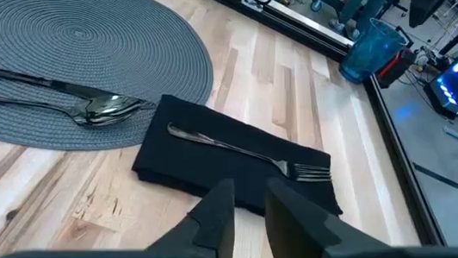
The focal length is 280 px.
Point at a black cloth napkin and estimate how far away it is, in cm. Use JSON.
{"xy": [180, 164], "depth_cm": 28.9}
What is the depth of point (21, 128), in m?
0.253
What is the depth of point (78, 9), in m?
0.399
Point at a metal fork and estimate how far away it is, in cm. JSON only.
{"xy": [302, 173], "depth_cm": 35.2}
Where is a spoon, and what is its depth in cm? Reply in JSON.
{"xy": [105, 110], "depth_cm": 26.9}
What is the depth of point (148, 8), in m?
0.476
